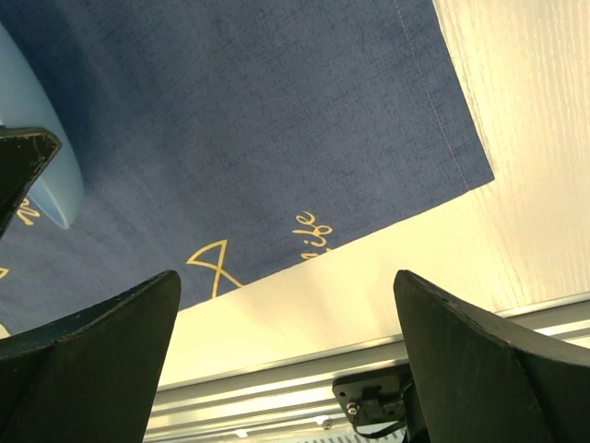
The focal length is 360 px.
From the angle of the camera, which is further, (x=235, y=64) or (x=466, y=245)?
(x=466, y=245)

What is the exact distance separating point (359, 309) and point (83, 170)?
278mm

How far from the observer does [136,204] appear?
32.0 cm

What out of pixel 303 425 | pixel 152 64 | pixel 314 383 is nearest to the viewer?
pixel 152 64

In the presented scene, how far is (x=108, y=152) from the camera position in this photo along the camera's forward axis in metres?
0.30

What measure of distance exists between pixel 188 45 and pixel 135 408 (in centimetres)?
23.3

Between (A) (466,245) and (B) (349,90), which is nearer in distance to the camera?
(B) (349,90)

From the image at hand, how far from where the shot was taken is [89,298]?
1.263 ft

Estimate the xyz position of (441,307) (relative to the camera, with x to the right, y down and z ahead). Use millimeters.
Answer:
(42, 24, 103)

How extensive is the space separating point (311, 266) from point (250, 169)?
0.10 metres

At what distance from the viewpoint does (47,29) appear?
0.858 ft

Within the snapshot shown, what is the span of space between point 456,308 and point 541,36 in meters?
0.22

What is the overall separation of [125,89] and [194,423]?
407 mm

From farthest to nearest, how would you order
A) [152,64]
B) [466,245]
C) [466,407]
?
[466,245] > [152,64] > [466,407]

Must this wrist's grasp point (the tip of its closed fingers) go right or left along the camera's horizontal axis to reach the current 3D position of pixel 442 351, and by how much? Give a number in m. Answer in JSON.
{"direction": "right", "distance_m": 0.046}

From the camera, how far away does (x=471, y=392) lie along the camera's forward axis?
86 mm

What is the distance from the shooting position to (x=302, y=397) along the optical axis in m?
0.41

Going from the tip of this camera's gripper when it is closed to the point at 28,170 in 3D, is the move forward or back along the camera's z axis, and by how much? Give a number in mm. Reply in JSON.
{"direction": "forward", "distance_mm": 30}

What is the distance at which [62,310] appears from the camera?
39.5 cm

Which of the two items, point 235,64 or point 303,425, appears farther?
point 303,425

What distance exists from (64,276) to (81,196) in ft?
0.44

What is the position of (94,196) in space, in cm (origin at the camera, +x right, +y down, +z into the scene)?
(-18.0, -2.6, 32.2)

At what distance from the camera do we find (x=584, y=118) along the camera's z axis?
24.0cm

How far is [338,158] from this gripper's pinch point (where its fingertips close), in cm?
15.0

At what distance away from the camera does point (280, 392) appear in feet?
1.36

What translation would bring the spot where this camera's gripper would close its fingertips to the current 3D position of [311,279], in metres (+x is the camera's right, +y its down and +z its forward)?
(0.019, 0.030, 0.184)

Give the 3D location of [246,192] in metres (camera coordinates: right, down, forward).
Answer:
(-0.040, -0.027, 0.300)
